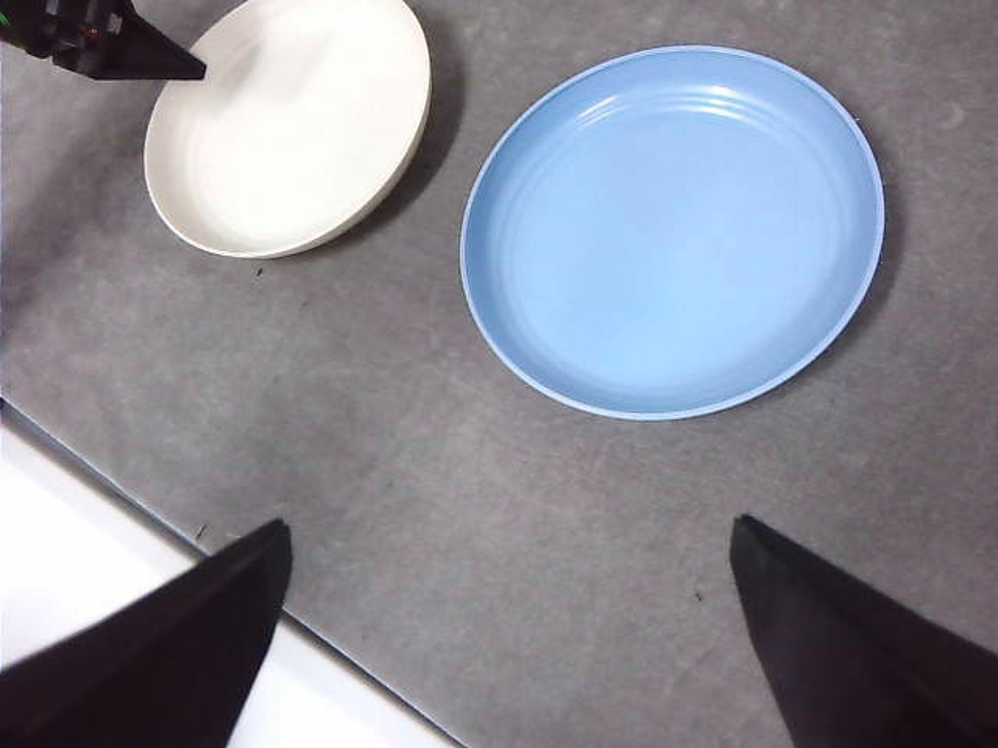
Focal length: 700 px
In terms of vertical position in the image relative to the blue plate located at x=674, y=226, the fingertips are further down.
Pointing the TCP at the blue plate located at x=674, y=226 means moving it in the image up.
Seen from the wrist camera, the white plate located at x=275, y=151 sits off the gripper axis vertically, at 4.0 centimeters up.
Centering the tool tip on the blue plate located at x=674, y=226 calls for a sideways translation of 8.3 centimeters right.
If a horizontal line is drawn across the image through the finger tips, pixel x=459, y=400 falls above it.
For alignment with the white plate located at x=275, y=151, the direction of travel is left.
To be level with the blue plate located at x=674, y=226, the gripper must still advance 25.7 centimeters.
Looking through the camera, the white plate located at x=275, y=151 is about 45.3 centimeters away.
